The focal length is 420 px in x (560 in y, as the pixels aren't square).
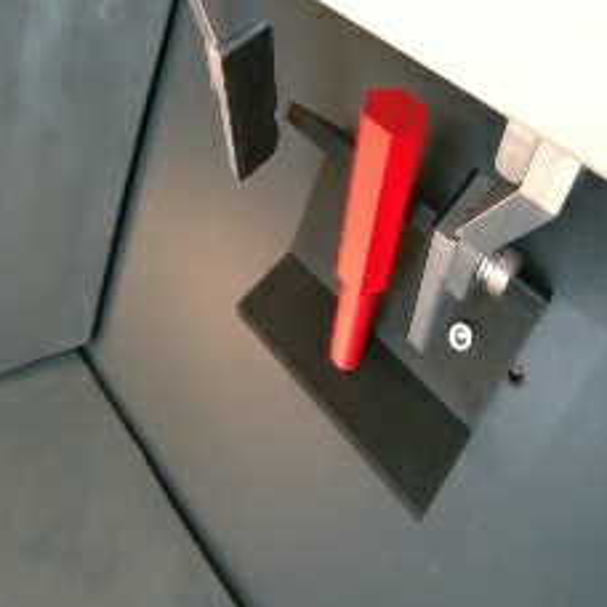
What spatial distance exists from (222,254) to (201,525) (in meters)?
0.151

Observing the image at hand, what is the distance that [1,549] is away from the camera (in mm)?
303

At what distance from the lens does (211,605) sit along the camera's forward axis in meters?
0.278

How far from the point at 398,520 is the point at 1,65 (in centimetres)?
33.2

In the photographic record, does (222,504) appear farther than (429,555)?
Yes

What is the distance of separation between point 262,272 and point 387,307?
86 mm

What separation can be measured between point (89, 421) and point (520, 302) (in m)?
0.330

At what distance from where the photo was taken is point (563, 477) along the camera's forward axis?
17.5 cm

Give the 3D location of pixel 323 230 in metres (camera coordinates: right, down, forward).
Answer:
(0.011, -0.030, 0.225)

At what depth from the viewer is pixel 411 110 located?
13.1cm

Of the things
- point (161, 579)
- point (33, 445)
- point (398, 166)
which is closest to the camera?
point (398, 166)

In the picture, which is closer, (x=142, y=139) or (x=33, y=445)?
(x=142, y=139)

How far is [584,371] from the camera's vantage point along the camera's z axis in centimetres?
16.9

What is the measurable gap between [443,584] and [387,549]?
0.031 m

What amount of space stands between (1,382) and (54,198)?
14.3 cm

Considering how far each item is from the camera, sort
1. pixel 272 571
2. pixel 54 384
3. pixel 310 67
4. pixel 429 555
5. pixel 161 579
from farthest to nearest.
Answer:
pixel 54 384
pixel 161 579
pixel 272 571
pixel 310 67
pixel 429 555

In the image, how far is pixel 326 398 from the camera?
0.196 metres

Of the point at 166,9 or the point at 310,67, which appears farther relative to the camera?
the point at 166,9

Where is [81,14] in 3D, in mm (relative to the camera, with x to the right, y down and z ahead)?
(-146, -142, 276)

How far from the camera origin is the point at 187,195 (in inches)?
11.44

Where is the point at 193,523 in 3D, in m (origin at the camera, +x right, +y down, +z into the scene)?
(-0.082, 0.123, 0.307)

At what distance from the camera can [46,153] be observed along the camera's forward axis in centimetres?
30.1

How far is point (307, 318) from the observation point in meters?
0.217
